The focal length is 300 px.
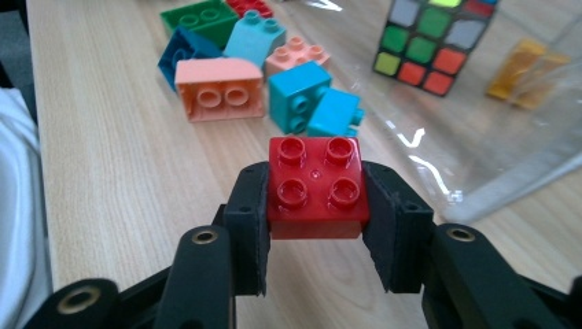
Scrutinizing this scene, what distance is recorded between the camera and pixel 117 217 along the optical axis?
0.15m

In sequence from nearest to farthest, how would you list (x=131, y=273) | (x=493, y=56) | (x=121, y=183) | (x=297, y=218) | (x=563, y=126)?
(x=297, y=218) → (x=131, y=273) → (x=121, y=183) → (x=563, y=126) → (x=493, y=56)

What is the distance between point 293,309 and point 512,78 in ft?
0.69

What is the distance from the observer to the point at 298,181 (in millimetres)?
89

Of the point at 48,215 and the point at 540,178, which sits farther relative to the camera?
the point at 540,178

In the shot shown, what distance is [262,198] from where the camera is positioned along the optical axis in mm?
80

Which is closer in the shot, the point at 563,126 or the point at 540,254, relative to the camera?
the point at 540,254

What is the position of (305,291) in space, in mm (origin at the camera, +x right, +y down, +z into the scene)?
(7, 57, 133)

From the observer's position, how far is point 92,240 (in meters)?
0.14

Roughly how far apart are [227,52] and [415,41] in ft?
0.41

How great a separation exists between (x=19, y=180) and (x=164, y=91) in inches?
4.67

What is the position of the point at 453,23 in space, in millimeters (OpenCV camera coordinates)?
(94, -81, 171)

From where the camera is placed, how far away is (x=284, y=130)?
0.18m

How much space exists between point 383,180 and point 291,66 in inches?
5.03

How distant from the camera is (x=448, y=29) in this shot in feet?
0.57

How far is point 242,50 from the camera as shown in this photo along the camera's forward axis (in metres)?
0.20

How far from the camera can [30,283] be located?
17.5 centimetres
